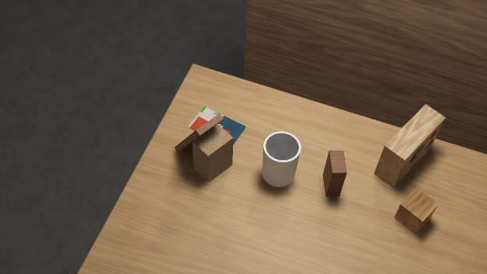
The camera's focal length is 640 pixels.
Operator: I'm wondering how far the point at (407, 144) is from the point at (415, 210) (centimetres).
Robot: 10.7 cm
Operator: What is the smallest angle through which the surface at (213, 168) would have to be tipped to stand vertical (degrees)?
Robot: 0°
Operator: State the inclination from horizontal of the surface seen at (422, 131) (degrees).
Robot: 0°
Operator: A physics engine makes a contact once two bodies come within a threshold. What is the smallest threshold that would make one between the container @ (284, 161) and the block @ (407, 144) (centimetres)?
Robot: 13.4 cm
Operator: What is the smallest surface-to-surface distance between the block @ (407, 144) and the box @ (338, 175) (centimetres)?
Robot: 6.5 cm
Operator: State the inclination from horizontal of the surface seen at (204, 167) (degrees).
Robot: 90°
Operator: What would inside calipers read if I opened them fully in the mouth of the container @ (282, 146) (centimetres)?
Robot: 5.3 cm
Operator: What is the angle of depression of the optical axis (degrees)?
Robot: 54°
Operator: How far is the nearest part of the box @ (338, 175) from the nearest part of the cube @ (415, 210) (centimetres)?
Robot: 9.6 cm
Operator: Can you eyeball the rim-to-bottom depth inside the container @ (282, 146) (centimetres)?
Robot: 7.5 cm
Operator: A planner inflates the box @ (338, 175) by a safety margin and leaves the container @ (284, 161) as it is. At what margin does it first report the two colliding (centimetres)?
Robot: 4.5 cm
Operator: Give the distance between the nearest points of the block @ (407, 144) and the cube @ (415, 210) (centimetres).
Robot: 3.6 cm
